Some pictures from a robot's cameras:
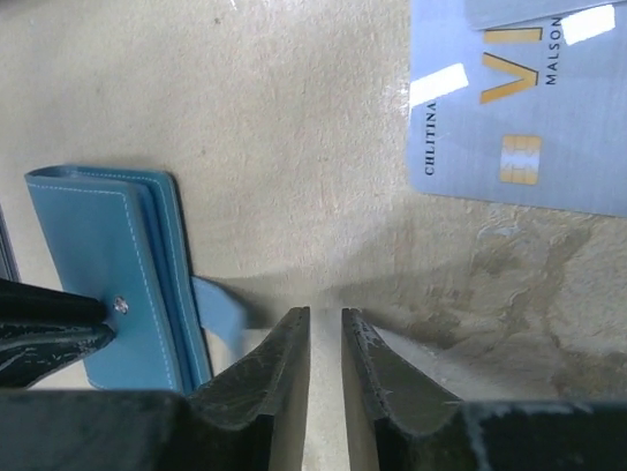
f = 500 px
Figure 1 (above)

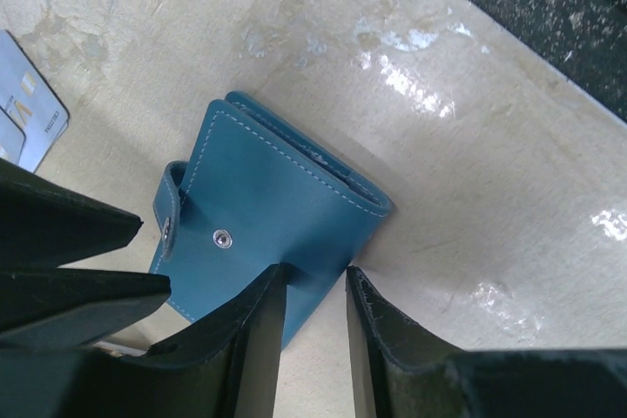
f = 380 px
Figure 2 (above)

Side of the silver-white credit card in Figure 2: left.
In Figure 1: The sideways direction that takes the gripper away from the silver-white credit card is left.
